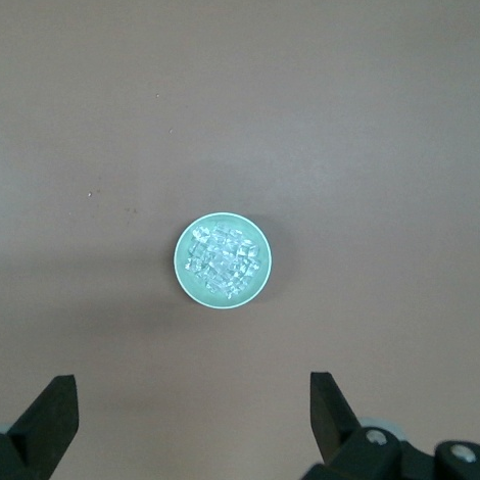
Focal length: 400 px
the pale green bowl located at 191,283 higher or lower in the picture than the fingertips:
Higher.
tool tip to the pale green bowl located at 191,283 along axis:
0.41 m.
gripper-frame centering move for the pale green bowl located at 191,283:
Left by 0.03 m, then down by 0.06 m.
